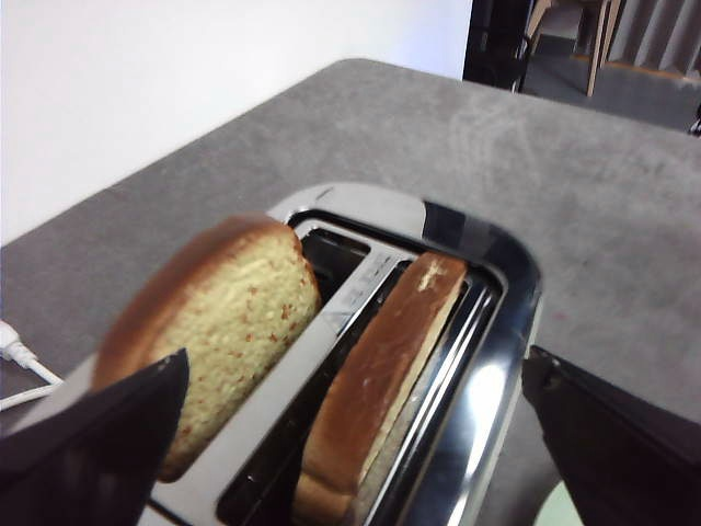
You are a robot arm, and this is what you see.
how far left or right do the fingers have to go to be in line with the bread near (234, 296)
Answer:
left 5.0 cm
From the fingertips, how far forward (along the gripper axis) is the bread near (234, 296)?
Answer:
6.8 cm
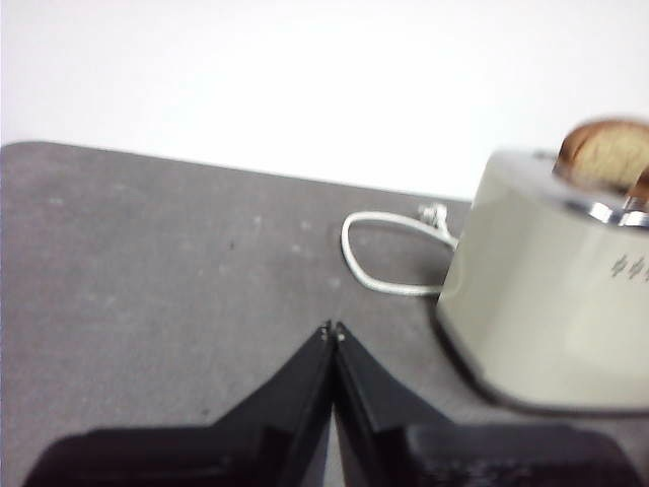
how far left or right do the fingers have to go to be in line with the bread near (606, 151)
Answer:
right 23.0 cm
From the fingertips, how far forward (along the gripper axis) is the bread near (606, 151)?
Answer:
27.5 cm
